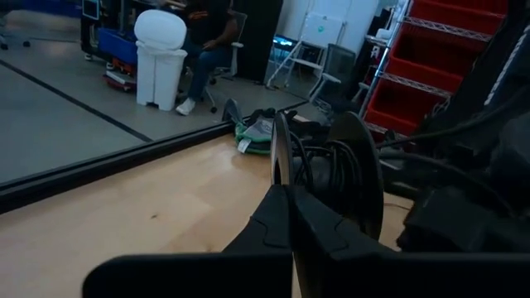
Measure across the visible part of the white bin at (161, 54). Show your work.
Physical size ≈ 43.1 cm
Edges: (138, 60), (184, 59)
Size in the image = √((184 − 138)² + (60 − 59)²) = 46 px
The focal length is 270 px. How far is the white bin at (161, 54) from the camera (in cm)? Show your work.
Depth = focal length × physical size / size in the image = 270 × 43.1 / 46 = 253.0 cm
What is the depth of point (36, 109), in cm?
202.9
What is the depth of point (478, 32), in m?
1.328
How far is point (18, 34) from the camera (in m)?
3.588
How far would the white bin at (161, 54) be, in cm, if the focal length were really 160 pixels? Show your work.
Depth = focal length × physical size / size in the image = 160 × 43.1 / 46 = 149.9 cm
